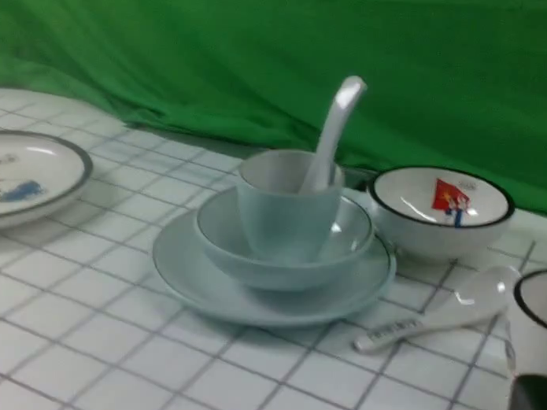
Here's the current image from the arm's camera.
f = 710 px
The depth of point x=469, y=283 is 50.9 cm.
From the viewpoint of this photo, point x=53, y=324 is 47.5 cm away.
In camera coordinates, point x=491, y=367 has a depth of 44.9 cm.
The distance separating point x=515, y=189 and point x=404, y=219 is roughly 19.0 cm.
